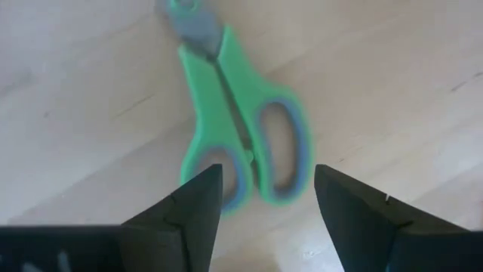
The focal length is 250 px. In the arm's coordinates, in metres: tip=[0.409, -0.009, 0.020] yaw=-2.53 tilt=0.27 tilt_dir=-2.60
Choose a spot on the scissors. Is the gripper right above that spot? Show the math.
Scissors: at (213, 59)
Spot straight below the gripper: (250, 158)
Gap right in the image ≈ -0.017 m
Gap up in the image ≈ 0.050 m
Image right, in the arm's axes = (cos(yaw), sin(yaw)) = (cos(-2.53), sin(-2.53)) = (-0.819, -0.574)
Image up, in the arm's axes = (-sin(yaw), cos(yaw)) = (0.574, -0.819)
Move = gap right * image right + gap up * image up = -0.017 * (-0.819, -0.574) + 0.050 * (0.574, -0.819) = (0.043, -0.031) m
New position = tip + move = (0.409, -0.009) + (0.043, -0.031) = (0.452, -0.040) m
Distance to move = sqrt(0.043^2 + (-0.031)^2) = 0.053 m
Lined up (within 0.02 m)? 0.053 >= 0.02, so no
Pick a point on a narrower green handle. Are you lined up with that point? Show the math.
Narrower green handle: at (215, 133)
Spot straight below the gripper: (250, 158)
Gap right in the image ≈ -0.018 m
Gap up in the image ≈ 0.016 m
Image right, in the arm's axes = (cos(yaw), sin(yaw)) = (cos(-2.53), sin(-2.53)) = (-0.819, -0.574)
Image up, in the arm's axes = (-sin(yaw), cos(yaw)) = (0.574, -0.819)
Move = gap right * image right + gap up * image up = -0.018 * (-0.819, -0.574) + 0.016 * (0.574, -0.819) = (0.024, -0.003) m
New position = tip + move = (0.409, -0.009) + (0.024, -0.003) = (0.433, -0.012) m
Distance to move = sqrt(0.024^2 + (-0.003)^2) = 0.024 m
Lined up (within 0.02 m)? 0.024 >= 0.02, so no
